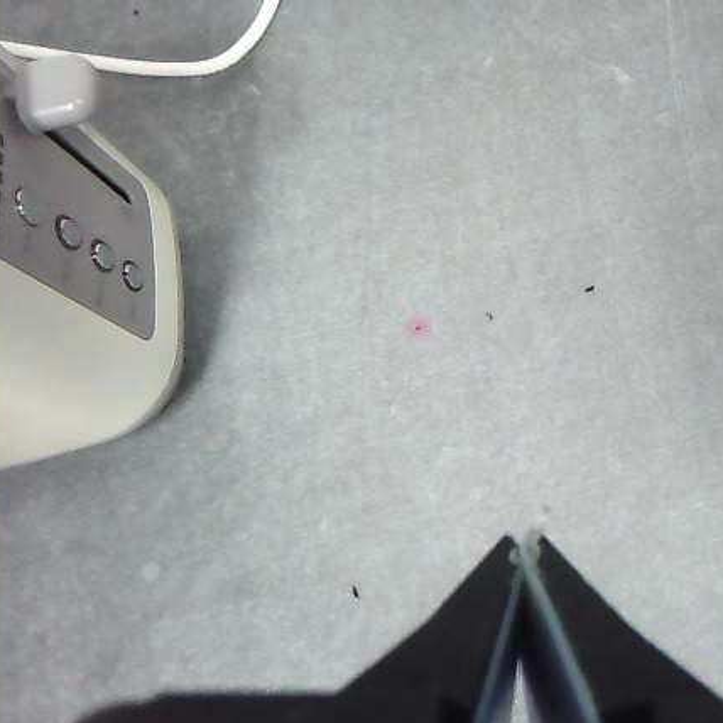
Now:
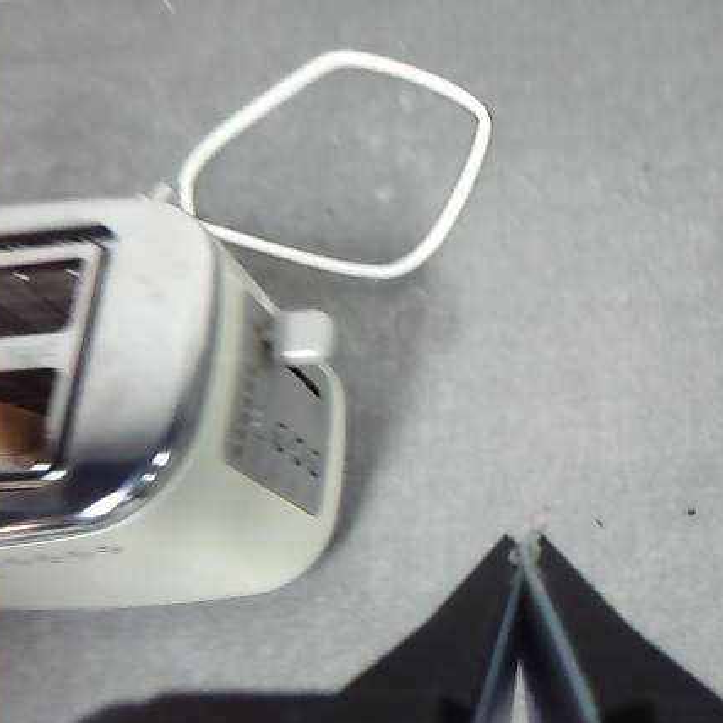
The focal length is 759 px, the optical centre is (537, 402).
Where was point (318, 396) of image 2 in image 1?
[127, 200]
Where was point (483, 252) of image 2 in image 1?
[321, 32]
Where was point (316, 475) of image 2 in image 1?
[136, 290]
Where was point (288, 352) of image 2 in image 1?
[37, 110]
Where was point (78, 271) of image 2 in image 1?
out of view
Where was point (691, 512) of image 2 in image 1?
[590, 288]
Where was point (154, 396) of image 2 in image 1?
out of view
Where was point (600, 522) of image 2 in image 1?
[490, 315]
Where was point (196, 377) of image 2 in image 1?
out of view
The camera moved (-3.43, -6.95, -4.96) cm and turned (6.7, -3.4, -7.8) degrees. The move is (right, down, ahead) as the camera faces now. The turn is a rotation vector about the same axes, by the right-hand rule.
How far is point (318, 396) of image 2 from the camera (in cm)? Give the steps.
In image 1: (127, 200)
Lens distortion: small
Without the rotation = (127, 200) rotated by (-6.7, 3.4, 7.8) degrees = (217, 249)
Parallax in y = 249 - 396 = -147 px
Pixels from centre = 249 - 402 = -153 px
Depth = (focal length * move down - pixels from centre * move ahead) / parallax = (759 * (-6.95) - (-153) * (-4.96)) / (-147) = (-5275.05 - 758.88) / (-147) = -6033.93 / (-147) = 41.0 cm
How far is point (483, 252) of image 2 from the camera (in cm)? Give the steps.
In image 1: (321, 32)
Lens distortion: small
Without the rotation = (321, 32) rotated by (-6.7, 3.4, 7.8) degrees = (421, 119)
Parallax in y = 119 - 252 = -133 px
Pixels from centre = 119 - 402 = -283 px
Depth = (focal length * move down - pixels from centre * move ahead) / parallax = (759 * (-6.95) - (-283) * (-4.96)) / (-133) = (-5275.05 - 1403.68) / (-133) = -6678.73 / (-133) = 50.2 cm
